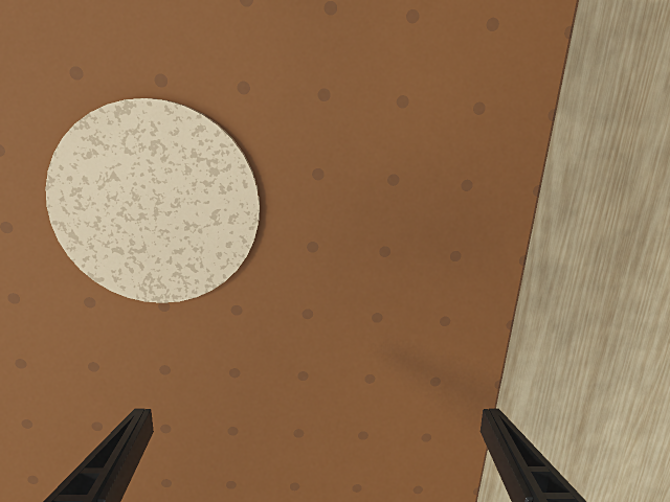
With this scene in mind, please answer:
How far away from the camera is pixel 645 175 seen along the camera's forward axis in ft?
2.961

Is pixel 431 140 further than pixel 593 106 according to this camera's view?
No

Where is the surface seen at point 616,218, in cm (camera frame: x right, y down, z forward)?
(50.0, -5.9, 92.3)

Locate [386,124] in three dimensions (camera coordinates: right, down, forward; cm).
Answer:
(2.3, -5.5, 22.7)

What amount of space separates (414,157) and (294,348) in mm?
109

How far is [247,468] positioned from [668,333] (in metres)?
1.000

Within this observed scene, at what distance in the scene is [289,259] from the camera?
243mm

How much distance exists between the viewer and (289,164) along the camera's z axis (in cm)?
22.9

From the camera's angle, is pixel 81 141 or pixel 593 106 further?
pixel 593 106

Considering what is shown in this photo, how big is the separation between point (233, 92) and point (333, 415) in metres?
0.166

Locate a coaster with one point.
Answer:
[152,200]

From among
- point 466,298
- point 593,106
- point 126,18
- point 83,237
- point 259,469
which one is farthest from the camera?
point 593,106

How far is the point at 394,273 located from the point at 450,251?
0.029 meters

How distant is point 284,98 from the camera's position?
0.725 ft

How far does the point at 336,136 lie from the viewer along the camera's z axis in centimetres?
22.7

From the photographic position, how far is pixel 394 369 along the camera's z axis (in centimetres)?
26.3

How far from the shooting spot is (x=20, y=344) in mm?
247

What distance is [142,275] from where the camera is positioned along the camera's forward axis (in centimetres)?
23.7
